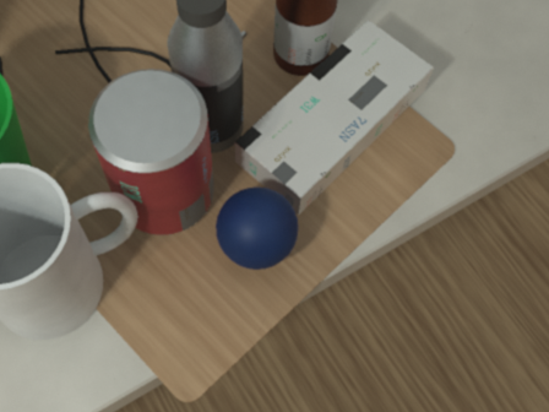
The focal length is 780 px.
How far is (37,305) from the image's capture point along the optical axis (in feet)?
1.516

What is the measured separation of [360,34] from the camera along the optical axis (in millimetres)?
597

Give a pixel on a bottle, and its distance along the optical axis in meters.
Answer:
[305, 10], 0.547 meters

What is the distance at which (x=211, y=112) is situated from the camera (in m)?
0.534

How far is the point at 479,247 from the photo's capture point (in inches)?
49.06

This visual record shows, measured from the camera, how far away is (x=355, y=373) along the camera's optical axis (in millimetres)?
1158

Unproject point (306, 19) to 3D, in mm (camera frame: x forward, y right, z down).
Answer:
(553, 23, -133)

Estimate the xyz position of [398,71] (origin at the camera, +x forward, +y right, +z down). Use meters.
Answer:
(0.584, 0.093, -0.100)

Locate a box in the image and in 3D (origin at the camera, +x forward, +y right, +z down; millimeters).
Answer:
(332, 115), at (567, 42, -66)

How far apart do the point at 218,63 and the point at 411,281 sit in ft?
2.623

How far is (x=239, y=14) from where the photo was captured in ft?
2.106

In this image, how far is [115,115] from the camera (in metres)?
0.473

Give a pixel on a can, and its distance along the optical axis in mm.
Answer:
(155, 147), 465 mm

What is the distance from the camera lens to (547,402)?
115.1 centimetres
